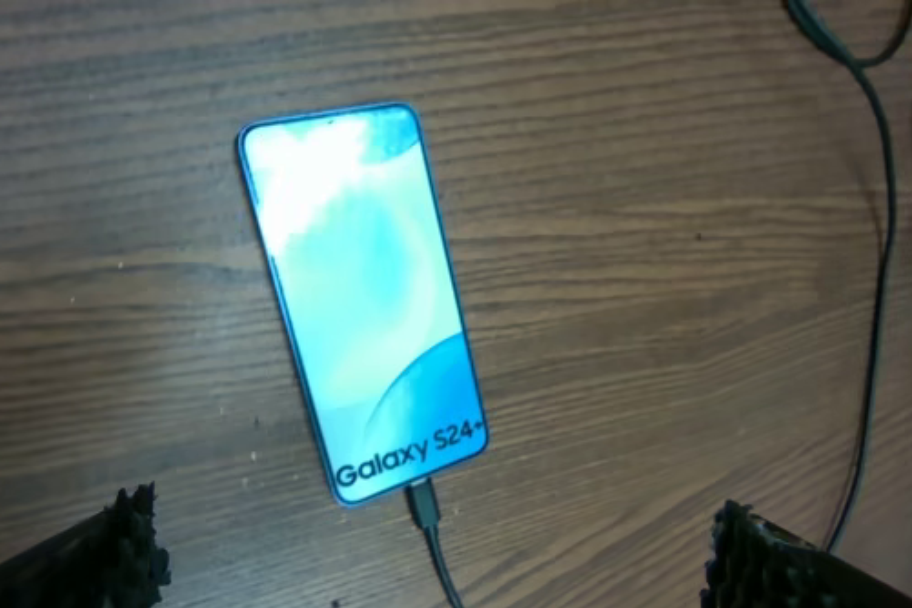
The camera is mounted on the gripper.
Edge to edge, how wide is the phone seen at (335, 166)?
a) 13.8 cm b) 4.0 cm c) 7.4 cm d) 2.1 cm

c

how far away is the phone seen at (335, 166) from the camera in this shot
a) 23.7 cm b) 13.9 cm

a

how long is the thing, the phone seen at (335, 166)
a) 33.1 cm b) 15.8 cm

b

